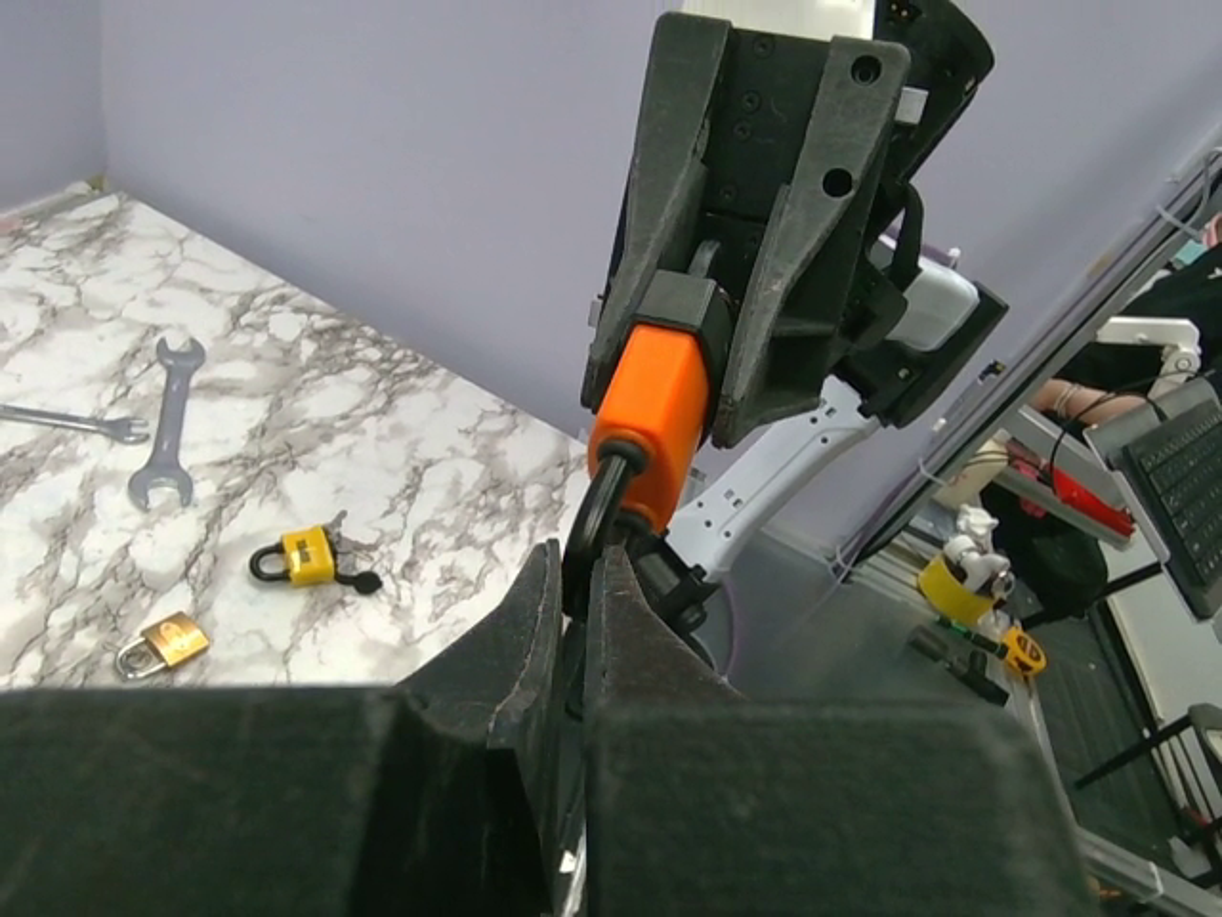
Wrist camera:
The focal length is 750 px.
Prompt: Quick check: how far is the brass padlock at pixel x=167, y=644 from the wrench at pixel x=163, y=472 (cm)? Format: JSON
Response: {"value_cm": 17.8}

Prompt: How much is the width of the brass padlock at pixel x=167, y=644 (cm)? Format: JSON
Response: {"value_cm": 3.6}

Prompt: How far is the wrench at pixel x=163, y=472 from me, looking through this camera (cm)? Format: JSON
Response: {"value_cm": 65.4}

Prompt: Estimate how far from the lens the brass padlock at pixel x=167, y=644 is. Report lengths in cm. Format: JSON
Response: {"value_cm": 54.8}

